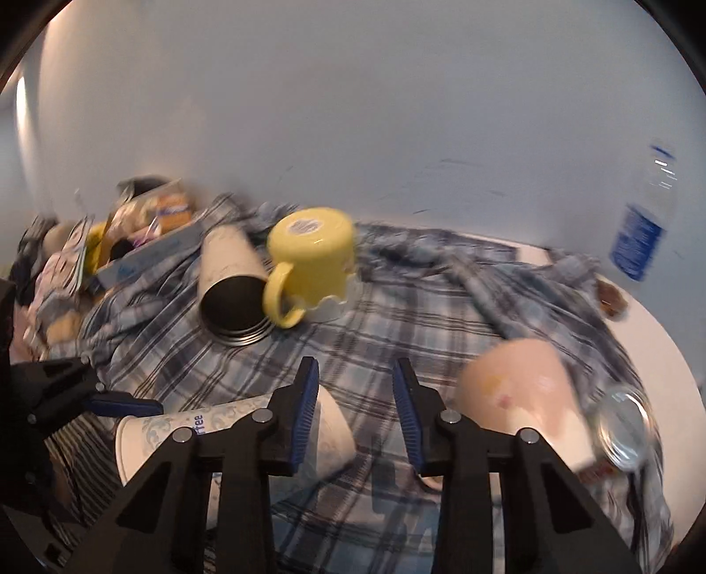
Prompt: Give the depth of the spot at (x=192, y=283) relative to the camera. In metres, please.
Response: 0.326 metres

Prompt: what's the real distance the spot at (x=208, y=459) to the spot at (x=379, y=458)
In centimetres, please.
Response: 14.8 centimetres

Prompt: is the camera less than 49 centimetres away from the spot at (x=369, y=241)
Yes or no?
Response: Yes

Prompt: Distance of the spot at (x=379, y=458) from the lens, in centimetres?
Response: 17.4 centimetres

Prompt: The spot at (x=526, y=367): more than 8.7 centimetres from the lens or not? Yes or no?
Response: Yes

